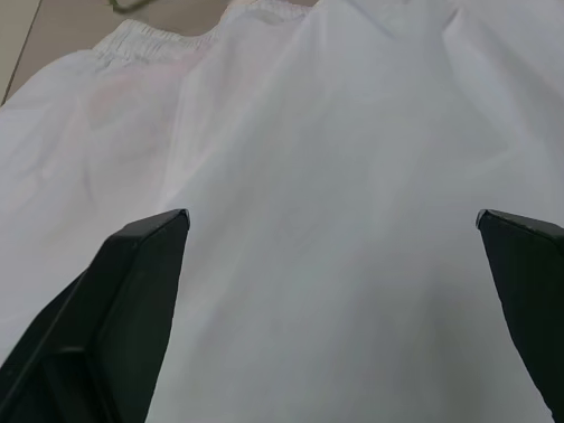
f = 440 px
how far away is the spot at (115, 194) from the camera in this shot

21.5 cm

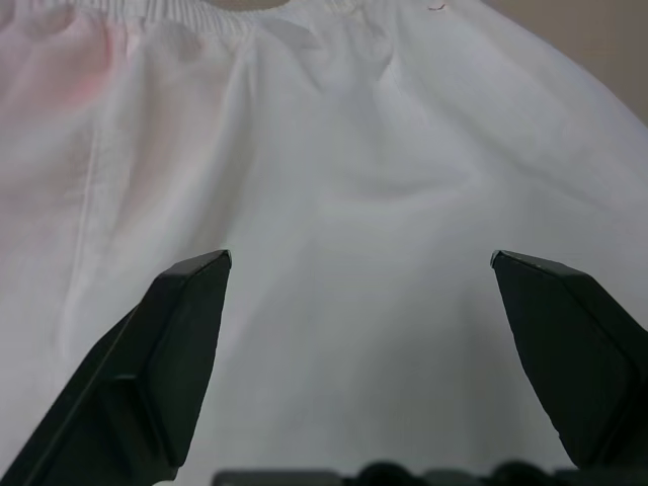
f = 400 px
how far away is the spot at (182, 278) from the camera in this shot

7.5 cm

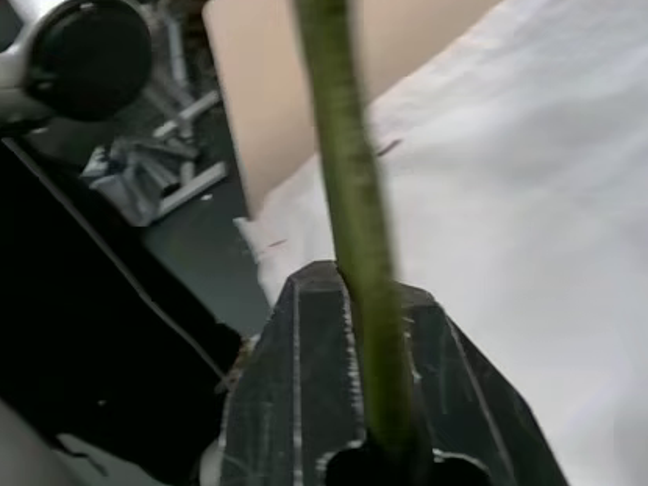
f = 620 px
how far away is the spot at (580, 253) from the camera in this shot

24.1 cm

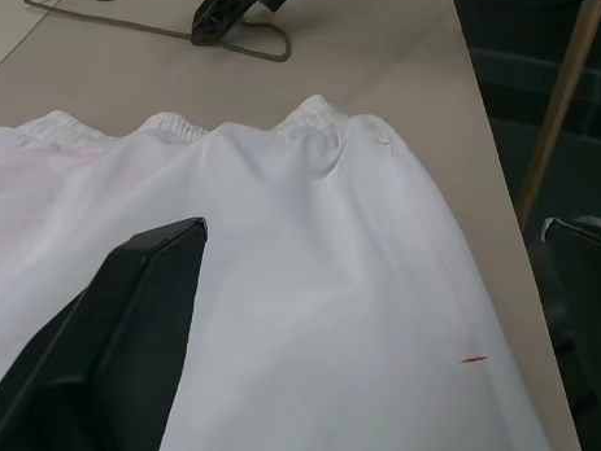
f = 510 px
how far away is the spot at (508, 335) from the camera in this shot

22.2 cm

